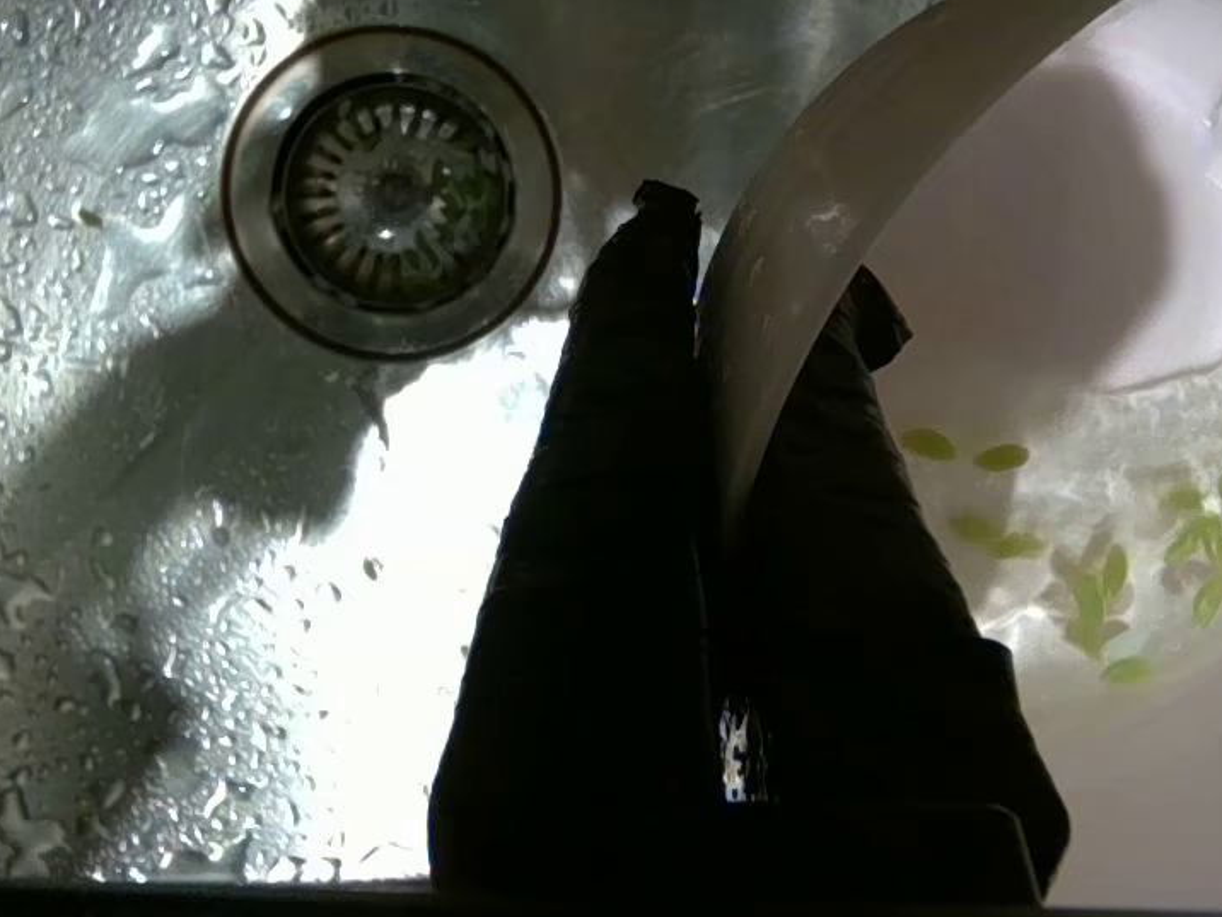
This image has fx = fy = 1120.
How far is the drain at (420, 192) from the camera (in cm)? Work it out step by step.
True size: about 12.1 cm
Edges: (226, 192), (555, 192)
Size in pixels = 555 - 226 = 329 px
Depth = focal length * true size / size in pixels = 1120 * 12.1 / 329 = 41.2 cm
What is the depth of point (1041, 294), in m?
0.176
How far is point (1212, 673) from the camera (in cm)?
18.2
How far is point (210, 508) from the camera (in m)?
0.422
